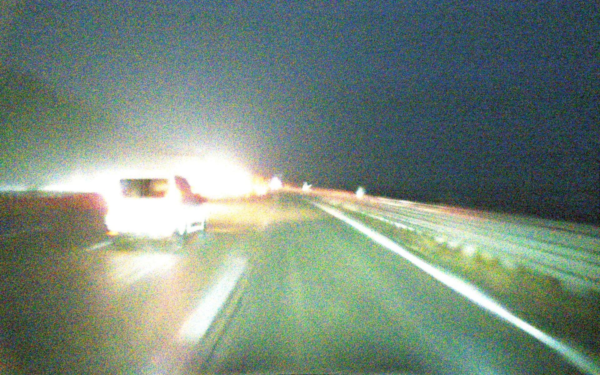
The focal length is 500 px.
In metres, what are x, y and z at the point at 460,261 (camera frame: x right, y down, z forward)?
(3.16, 1.50, 10.28)

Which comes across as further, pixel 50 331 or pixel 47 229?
pixel 47 229

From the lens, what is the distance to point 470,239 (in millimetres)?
10378

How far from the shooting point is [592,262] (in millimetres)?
6290

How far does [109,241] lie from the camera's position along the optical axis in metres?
10.6

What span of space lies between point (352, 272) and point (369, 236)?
6517 millimetres

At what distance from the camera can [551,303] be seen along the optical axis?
248 inches

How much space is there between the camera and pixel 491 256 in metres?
9.60

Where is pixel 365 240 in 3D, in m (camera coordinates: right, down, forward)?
(1.72, 1.50, 14.30)

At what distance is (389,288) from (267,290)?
183 cm

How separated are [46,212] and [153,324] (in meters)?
26.4

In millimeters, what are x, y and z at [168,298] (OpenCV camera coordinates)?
(-1846, 1468, 6822)

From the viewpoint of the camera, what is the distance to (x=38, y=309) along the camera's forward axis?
6134 millimetres

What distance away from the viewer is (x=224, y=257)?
1065cm

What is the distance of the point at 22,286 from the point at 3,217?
19028 mm

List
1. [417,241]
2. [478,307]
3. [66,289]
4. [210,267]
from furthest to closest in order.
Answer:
1. [417,241]
2. [210,267]
3. [66,289]
4. [478,307]

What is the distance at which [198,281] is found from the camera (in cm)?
801

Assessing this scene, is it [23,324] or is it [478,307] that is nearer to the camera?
[23,324]

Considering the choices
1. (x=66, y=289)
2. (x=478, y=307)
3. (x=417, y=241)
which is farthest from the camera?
(x=417, y=241)

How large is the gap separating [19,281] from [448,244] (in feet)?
29.1

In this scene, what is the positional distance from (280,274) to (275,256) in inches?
93.5

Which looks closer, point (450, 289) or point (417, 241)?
point (450, 289)

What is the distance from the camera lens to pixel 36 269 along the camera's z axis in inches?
359
